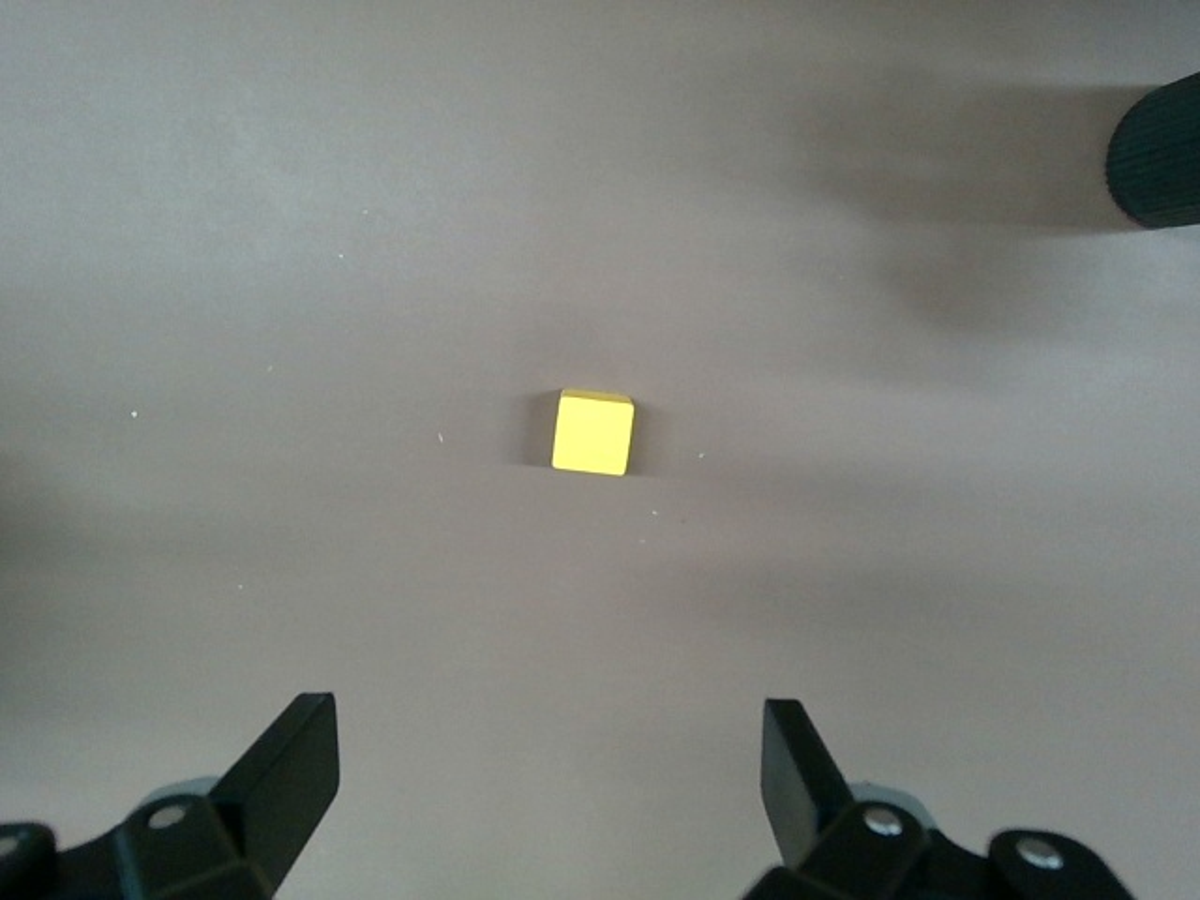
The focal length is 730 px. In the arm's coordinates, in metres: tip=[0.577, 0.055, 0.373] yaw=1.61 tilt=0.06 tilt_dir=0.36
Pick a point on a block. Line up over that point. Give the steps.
Block: pixel (593, 434)
Going straight down, the gripper lands at: (574, 457)
Gap right in the picture ≈ 0.014 m
Gap up in the picture ≈ 0.015 m
Picture right, in the arm's axes = (cos(yaw), sin(yaw)) = (cos(1.61), sin(1.61)) = (-0.039, 0.999)
Picture up, in the arm's axes = (-sin(yaw), cos(yaw)) = (-0.999, -0.039)
Move = gap right · picture right + gap up · picture up = 0.014 · (-0.039, 0.999) + 0.015 · (-0.999, -0.039) = (-0.016, 0.013) m
Goal = tip + move = (0.577, 0.055) + (-0.016, 0.013) = (0.561, 0.068) m
Length of the move = √((-0.016)² + 0.013²) = 0.021 m
Already lined up (within 0.02 m)? 0.021 ≥ 0.02, so no
